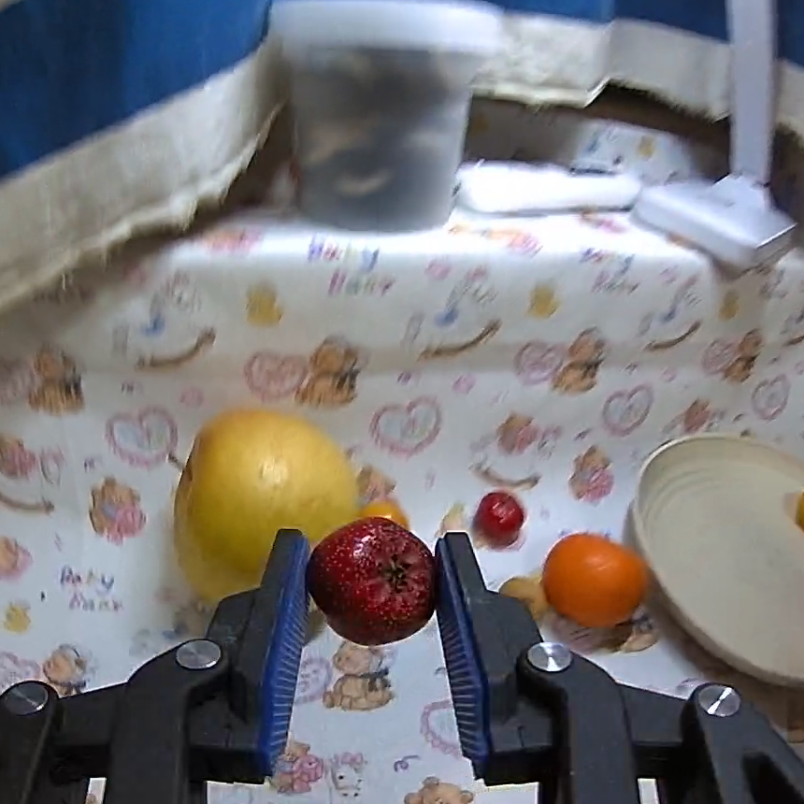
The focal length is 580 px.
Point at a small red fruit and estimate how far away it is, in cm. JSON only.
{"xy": [370, 574], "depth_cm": 10.9}
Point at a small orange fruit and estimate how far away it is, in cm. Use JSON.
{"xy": [594, 578], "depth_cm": 22.6}
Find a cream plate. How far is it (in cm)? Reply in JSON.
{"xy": [744, 578], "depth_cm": 25.7}
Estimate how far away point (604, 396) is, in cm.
30.3
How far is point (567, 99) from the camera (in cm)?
25.9
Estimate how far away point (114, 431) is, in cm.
26.2
